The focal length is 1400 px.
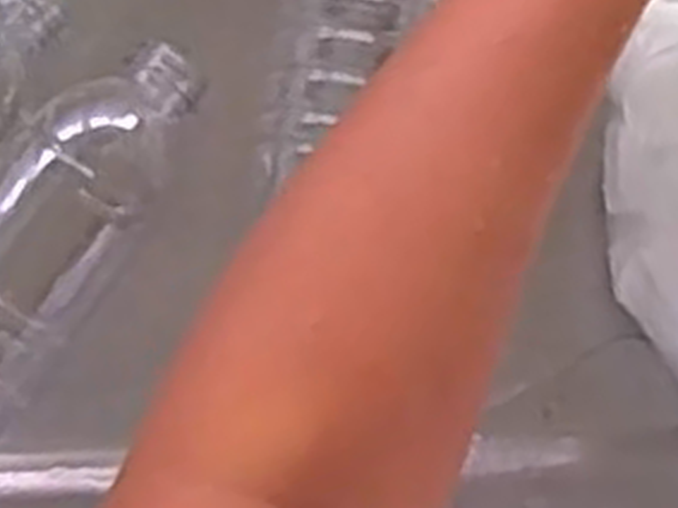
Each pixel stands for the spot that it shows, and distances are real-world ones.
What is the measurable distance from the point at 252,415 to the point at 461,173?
0.081 m

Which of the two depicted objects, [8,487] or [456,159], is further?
[8,487]

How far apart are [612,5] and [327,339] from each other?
128mm

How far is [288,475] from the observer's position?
1.037 ft

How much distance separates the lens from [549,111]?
37.0 cm

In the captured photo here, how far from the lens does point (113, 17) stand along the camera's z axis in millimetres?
530

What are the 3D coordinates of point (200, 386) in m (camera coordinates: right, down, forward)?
(-0.032, 0.031, 0.324)

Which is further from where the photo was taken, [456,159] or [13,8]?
[13,8]

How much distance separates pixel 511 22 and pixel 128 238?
0.620 feet

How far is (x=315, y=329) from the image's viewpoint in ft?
1.066

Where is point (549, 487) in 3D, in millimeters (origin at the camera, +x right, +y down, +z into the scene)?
(74, 82, 503)

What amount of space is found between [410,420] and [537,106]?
9.0 cm

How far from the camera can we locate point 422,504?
13.52 inches

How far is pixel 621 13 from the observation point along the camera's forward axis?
380 millimetres

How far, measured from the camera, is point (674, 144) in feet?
1.552

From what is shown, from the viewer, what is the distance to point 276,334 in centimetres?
32.5

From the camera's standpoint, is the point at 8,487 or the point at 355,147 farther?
the point at 8,487

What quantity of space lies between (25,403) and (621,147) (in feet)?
0.739

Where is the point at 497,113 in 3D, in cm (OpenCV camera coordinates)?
(4.0, -3.6, 35.8)

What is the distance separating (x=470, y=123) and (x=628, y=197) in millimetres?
150

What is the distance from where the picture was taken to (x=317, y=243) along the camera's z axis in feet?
1.094
